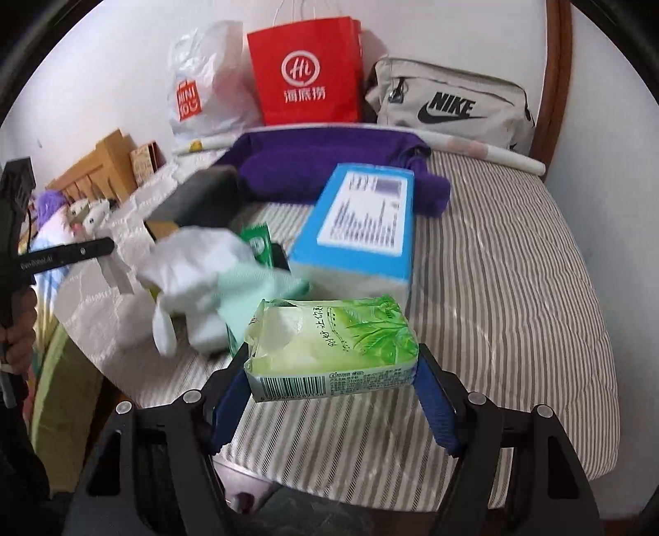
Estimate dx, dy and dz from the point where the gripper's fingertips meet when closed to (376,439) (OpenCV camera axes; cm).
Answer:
(2.8, 7.7, 2.5)

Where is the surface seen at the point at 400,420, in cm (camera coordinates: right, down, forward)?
(4.8, 10.2, 16.2)

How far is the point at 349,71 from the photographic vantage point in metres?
0.385

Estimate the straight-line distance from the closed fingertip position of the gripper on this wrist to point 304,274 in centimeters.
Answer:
7.7

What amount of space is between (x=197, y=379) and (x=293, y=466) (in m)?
0.110

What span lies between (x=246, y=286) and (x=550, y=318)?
295 mm

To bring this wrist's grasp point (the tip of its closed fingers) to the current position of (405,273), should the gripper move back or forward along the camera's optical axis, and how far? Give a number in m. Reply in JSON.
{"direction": "forward", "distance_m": 0.039}

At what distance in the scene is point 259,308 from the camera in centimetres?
12.1

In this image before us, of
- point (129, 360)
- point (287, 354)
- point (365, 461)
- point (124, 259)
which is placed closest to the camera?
point (287, 354)

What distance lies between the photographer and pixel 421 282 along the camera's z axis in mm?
234

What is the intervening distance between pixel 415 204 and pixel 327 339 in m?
0.237

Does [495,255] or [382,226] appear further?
[495,255]

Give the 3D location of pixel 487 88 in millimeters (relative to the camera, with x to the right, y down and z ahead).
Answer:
(305, -385, 329)

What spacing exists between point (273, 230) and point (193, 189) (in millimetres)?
117

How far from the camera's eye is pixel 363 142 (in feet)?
1.342

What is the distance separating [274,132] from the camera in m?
0.439

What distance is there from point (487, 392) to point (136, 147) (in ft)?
4.148

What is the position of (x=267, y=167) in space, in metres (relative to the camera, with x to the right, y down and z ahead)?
(-0.116, -0.196, 0.395)

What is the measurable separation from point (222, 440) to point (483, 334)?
8.40 inches

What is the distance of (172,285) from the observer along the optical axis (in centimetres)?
16.5

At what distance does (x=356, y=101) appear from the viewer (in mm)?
445

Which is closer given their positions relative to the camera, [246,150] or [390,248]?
[390,248]

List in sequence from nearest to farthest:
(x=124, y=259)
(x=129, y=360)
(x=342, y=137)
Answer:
(x=129, y=360) < (x=124, y=259) < (x=342, y=137)

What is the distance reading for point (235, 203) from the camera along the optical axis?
31.1 cm

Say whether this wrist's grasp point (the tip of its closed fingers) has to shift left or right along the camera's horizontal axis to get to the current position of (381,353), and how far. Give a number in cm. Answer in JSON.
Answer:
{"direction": "right", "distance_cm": 1.8}

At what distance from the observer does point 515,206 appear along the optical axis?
0.311 meters

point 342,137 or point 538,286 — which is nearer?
point 538,286
